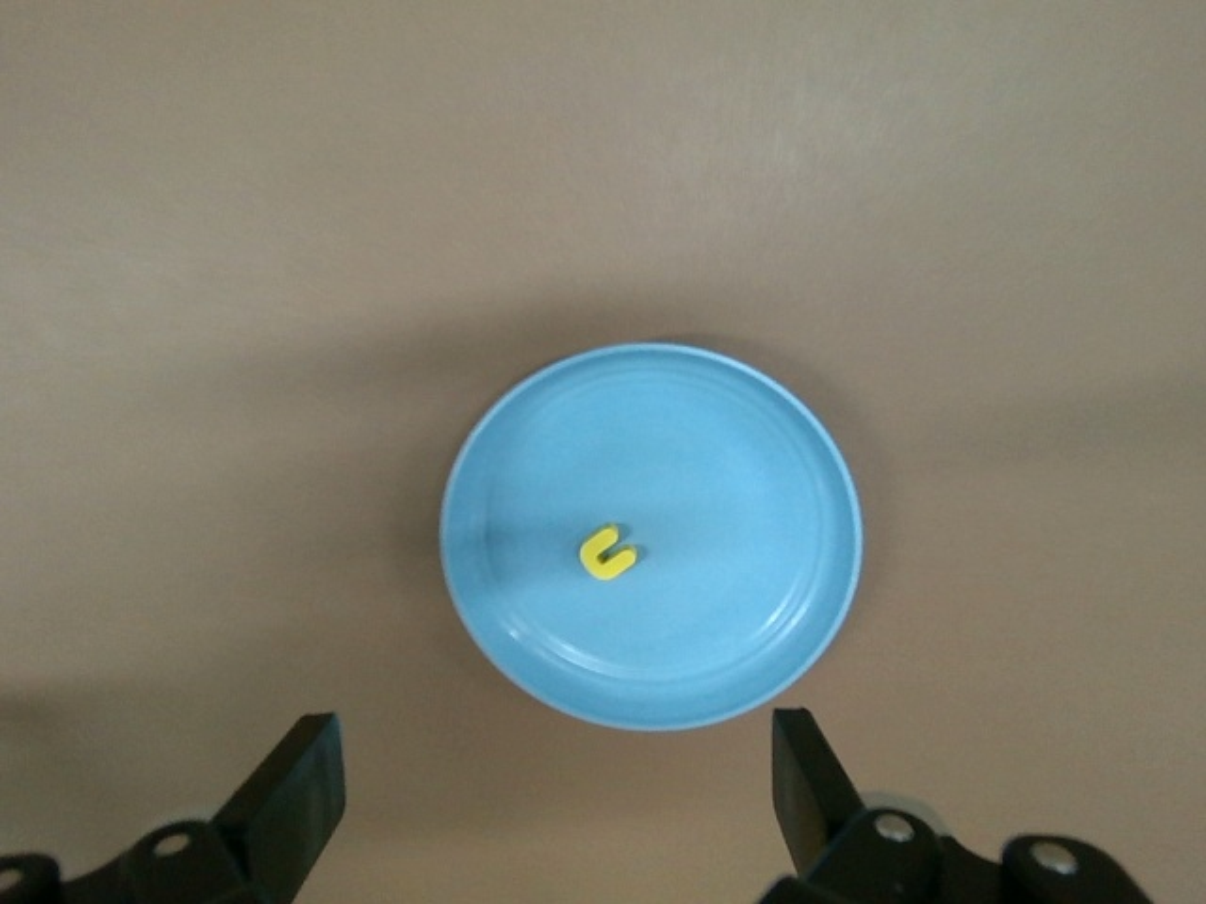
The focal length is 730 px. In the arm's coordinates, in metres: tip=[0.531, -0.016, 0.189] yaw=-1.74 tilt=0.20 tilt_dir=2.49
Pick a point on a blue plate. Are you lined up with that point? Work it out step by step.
Blue plate: pixel (671, 443)
Spot straight below the gripper: (617, 462)
Offset right in the image ≈ 0.026 m
Offset up in the image ≈ 0.010 m
Image right, in the arm's axes = (cos(yaw), sin(yaw)) = (cos(-1.74), sin(-1.74)) = (-0.168, -0.986)
Image up, in the arm's axes = (-sin(yaw), cos(yaw)) = (0.986, -0.168)
Move = offset right · image right + offset up · image up = 0.026 · (-0.168, -0.986) + 0.010 · (0.986, -0.168) = (0.005, -0.027) m
Goal = tip + move = (0.531, -0.016) + (0.005, -0.027) = (0.536, -0.043) m
Length of the move = √(0.005² + (-0.027)²) = 0.027 m
Lined up (within 0.02 m)? 0.027 ≥ 0.02, so no
